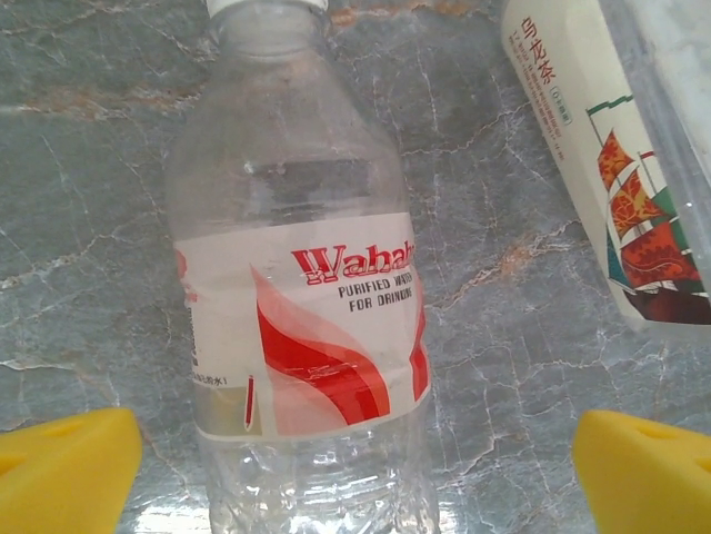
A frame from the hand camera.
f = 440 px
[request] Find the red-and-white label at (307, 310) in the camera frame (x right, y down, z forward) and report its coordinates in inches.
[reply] (-0.4, 0.4, 3.6)
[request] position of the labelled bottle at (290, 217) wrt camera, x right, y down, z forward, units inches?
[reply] (-0.5, -0.4, 3.6)
